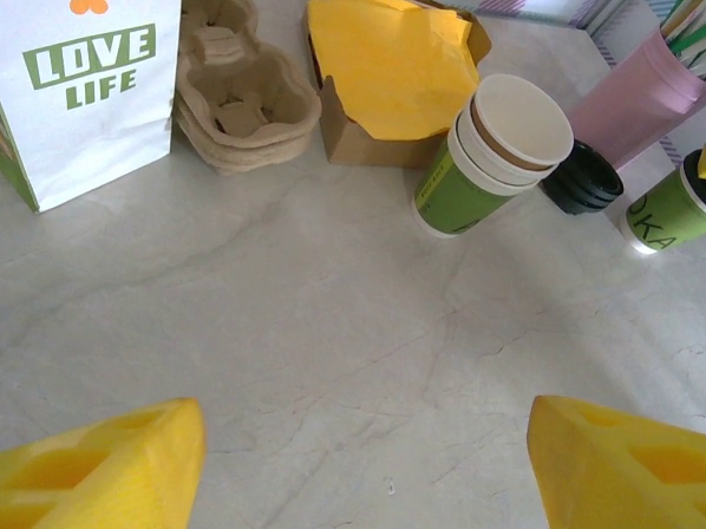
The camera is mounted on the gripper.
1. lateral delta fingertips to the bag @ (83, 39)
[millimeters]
153 millimeters left
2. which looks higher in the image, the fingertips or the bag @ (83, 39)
the bag @ (83, 39)
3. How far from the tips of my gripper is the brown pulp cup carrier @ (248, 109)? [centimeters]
36.7 centimeters
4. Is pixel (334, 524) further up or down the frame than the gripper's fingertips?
down
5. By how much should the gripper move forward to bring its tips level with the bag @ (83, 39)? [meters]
0.208 meters
